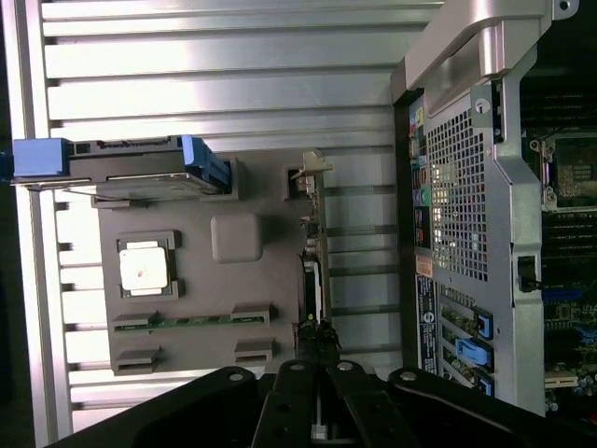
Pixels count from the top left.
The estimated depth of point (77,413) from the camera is 37 centimetres.
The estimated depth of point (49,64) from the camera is 36 centimetres.
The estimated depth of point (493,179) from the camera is 21 centimetres.
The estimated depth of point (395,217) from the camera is 37 centimetres.
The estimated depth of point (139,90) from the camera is 36 centimetres.
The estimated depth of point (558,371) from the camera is 35 centimetres.
